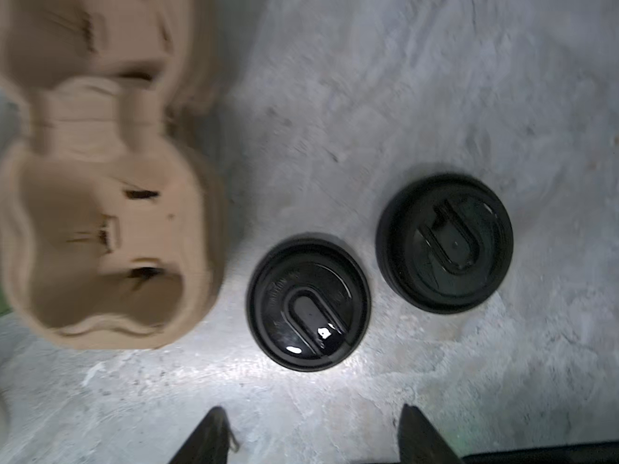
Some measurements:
If the photo were rotated 90 degrees counterclockwise, would the brown pulp cup carrier at pixel (94, 41) appear below or above the black sip lid at pixel (307, 297)? Return JSON. -> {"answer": "below"}
Suppose the picture were reflected as in a mirror. Where would the gripper sit relative to the brown pulp cup carrier at pixel (94, 41), right or left? Return JSON. -> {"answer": "left"}
